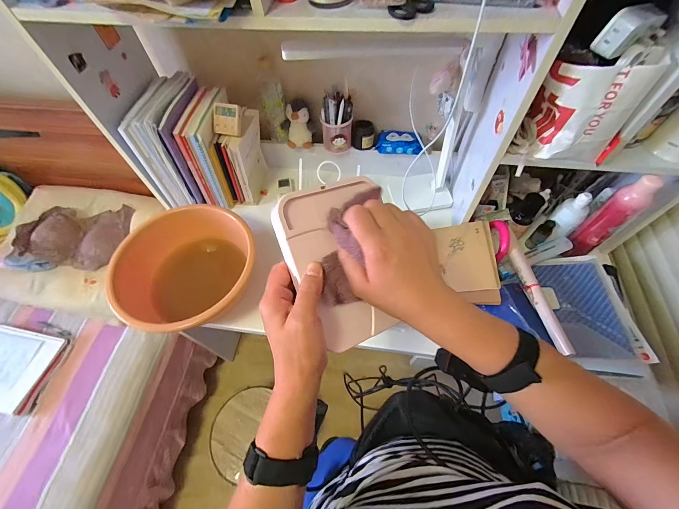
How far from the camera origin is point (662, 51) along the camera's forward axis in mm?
438

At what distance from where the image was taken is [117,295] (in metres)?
0.656

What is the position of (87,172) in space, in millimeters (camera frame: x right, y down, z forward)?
(-953, -310, 1145)

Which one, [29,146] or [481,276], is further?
[29,146]

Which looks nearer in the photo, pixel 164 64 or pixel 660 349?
pixel 660 349

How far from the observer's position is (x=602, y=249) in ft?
2.486

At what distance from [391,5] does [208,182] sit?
0.596 m

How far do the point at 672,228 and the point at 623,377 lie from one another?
14.06 inches

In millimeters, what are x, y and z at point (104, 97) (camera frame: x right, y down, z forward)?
(-497, -331, 638)

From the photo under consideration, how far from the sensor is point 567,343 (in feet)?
1.837

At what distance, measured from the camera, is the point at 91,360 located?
0.934 m

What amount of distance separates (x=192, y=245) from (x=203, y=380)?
739 mm

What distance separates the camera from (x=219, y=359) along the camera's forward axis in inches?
52.22

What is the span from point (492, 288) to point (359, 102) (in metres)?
0.585

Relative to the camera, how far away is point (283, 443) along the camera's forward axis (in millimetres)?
276

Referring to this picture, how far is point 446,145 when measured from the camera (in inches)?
29.80

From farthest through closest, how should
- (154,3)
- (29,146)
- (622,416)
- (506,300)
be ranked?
(29,146), (506,300), (154,3), (622,416)

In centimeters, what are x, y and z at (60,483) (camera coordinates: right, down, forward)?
(-73.7, 60.5, 80.0)

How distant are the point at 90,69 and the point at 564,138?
90.1 centimetres

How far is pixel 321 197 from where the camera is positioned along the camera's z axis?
1.058 ft

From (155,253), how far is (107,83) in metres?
0.372

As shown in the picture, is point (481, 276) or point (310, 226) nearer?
point (310, 226)

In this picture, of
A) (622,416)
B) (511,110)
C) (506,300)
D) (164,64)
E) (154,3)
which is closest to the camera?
(622,416)
